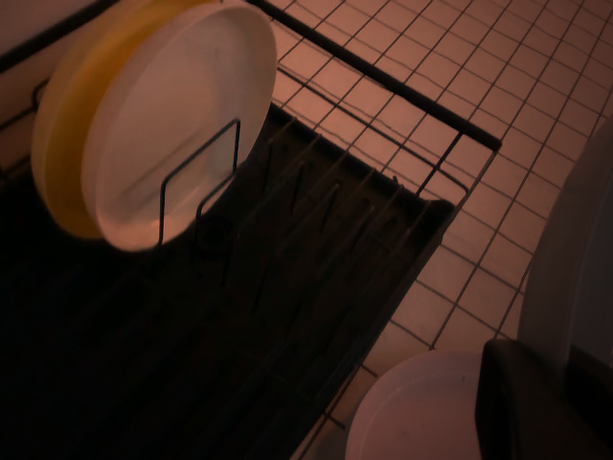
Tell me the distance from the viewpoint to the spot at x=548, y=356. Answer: 10.3 cm
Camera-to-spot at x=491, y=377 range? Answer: 11.0 cm
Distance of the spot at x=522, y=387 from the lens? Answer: 9.3 cm
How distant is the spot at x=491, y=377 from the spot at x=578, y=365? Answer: 1.6 cm
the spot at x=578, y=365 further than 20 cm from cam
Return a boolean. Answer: false
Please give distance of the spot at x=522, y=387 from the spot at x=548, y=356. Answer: 1.3 cm
